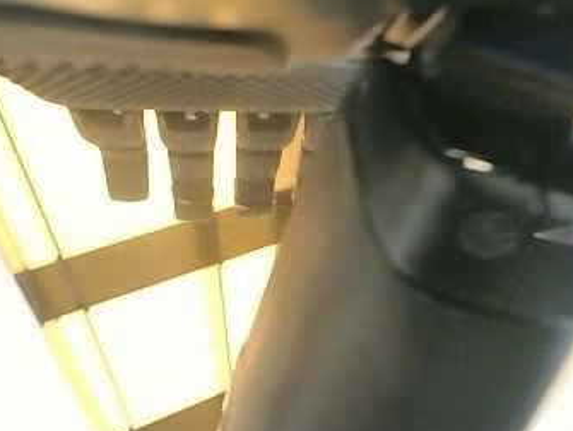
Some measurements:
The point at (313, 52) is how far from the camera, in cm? 6.9 cm.
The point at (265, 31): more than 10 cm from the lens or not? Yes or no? No.
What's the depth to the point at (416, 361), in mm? 64 mm.
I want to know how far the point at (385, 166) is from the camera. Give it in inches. 2.4 in.
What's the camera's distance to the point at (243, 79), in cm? 7.7 cm.
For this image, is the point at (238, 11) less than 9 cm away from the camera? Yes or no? Yes.
